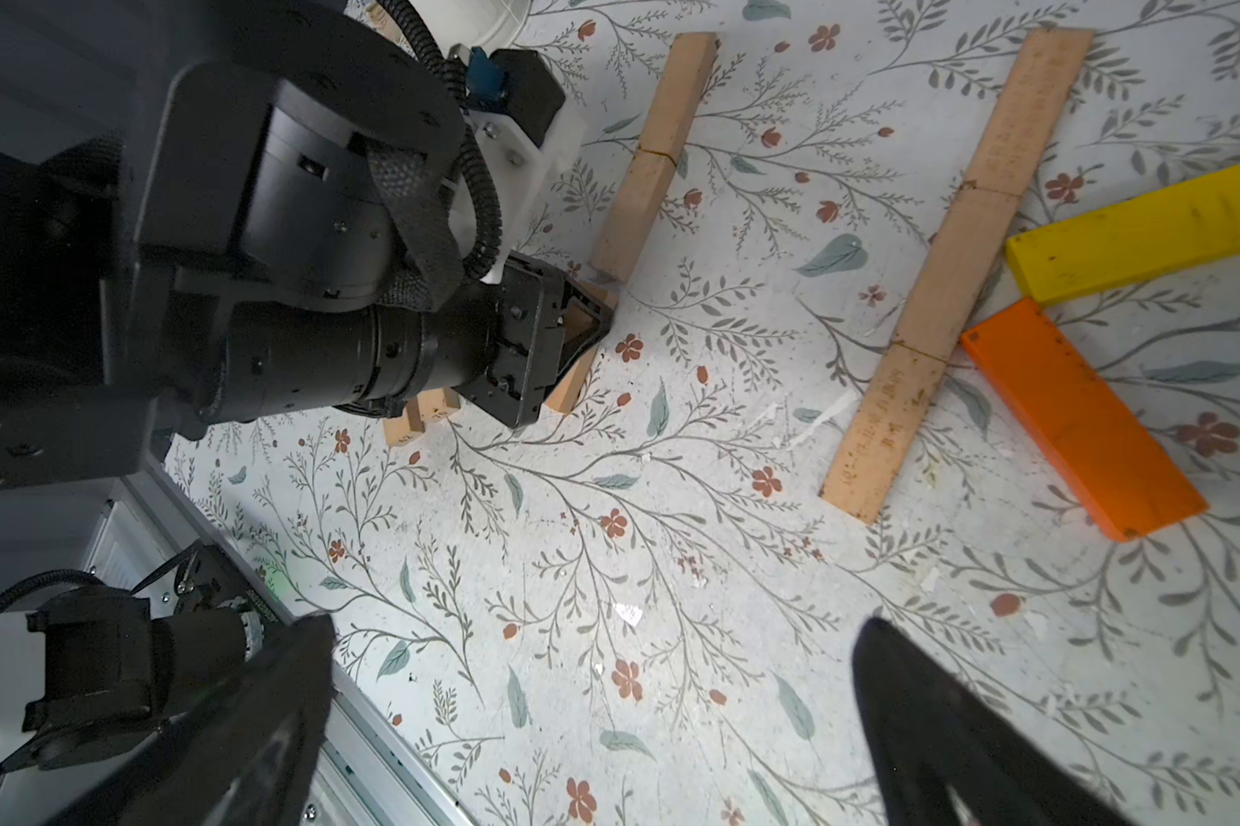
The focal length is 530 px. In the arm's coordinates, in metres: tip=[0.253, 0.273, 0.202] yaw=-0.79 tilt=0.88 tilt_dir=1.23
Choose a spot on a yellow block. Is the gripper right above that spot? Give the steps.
Yellow block: pixel (1167, 222)
Spot straight below the gripper: (779, 572)
Gap right in the image ≈ 0.162 m
Gap up in the image ≈ 0.127 m
Image right, in the arm's axes = (cos(yaw), sin(yaw)) = (cos(-0.79), sin(-0.79)) = (0.704, -0.710)
Image up, in the arm's axes = (-sin(yaw), cos(yaw)) = (0.710, 0.704)
Move = gap right * image right + gap up * image up = 0.162 * (0.704, -0.710) + 0.127 * (0.710, 0.704) = (0.204, -0.026) m
Target = tip + move = (0.253, 0.273) + (0.204, -0.026) = (0.457, 0.247) m
Length of the move = sqrt(0.204^2 + (-0.026)^2) = 0.206 m
Lined up (within 0.02 m)? 0.206 >= 0.02, so no
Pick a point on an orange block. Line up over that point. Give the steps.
Orange block: pixel (1078, 416)
Spot straight below the gripper: (779, 572)
Gap right in the image ≈ 0.121 m
Gap up in the image ≈ 0.059 m
Image right, in the arm's axes = (cos(yaw), sin(yaw)) = (cos(-0.79), sin(-0.79)) = (0.704, -0.710)
Image up, in the arm's axes = (-sin(yaw), cos(yaw)) = (0.710, 0.704)
Move = gap right * image right + gap up * image up = 0.121 * (0.704, -0.710) + 0.059 * (0.710, 0.704) = (0.127, -0.044) m
Target = tip + move = (0.253, 0.273) + (0.127, -0.044) = (0.380, 0.229) m
Length of the move = sqrt(0.127^2 + (-0.044)^2) = 0.134 m
Lined up before moving (within 0.02 m)? 0.134 >= 0.02, so no
